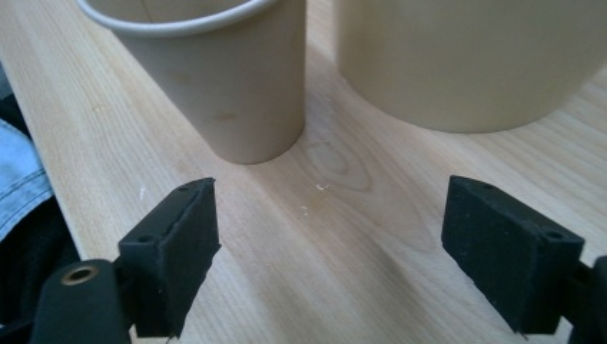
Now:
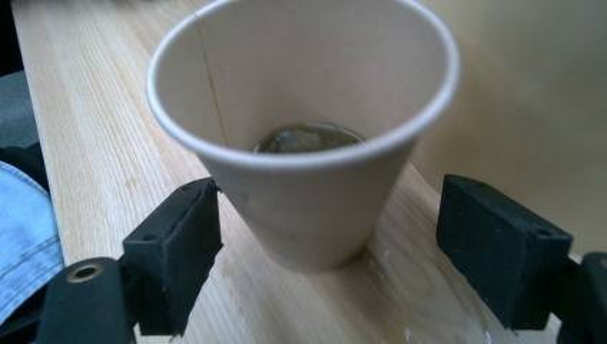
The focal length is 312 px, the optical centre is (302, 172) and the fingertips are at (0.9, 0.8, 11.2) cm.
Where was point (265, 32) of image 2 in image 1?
out of view
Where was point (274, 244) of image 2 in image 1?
[208, 131]
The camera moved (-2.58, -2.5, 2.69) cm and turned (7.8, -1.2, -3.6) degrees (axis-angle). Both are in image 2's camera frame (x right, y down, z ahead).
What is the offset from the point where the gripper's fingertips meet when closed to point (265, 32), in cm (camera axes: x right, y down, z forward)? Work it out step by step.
Match in image 1: out of view, so can't triangulate
Depth by eye ≈ 10.5 cm
Right of the camera = (x - centre x) · depth / focal length = (265 - 302) · 10.5 / 312 = -1.2 cm
Down from the camera = (y - centre y) · depth / focal length = (32 - 172) · 10.5 / 312 = -4.7 cm
Offset = (right, down, depth) - fingertips = (-1.2, -4.7, 10.5) - (0.9, 0.8, 11.2) = (-2.1, -5.5, -0.7) cm
If I closed now, would that point be between the fingertips? no
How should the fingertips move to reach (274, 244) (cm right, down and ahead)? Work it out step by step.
Match in image 1: (208, 131)
Lens distortion: small
Corrected for the turn = (208, 131) rotated by (-7.8, 1.2, 3.6) degrees = (217, 168)
Shift in y = 168 - 244 = -76 px
Pixels from centre = 168 - 172 = -4 px
Depth = (focal length · move down - pixels from centre · move ahead) / shift = (312 · (-2.5) - (-4) · 2.69) / (-76) = (-780 - (-10.76)) / (-76) = -769.24 / (-76) = 10.1 cm
Right of the camera = (x - centre x) · depth / focal length = (274 - 302) · 10.1 / 312 = -0.9 cm
Down from the camera = (y - centre y) · depth / focal length = (244 - 172) · 10.1 / 312 = 2.3 cm
Offset = (right, down, depth) - fingertips = (-0.9, 2.3, 10.1) - (0.9, 0.8, 11.2) = (-1.8, 1.5, -1.1) cm
If I closed now, would that point be between the fingertips? maybe
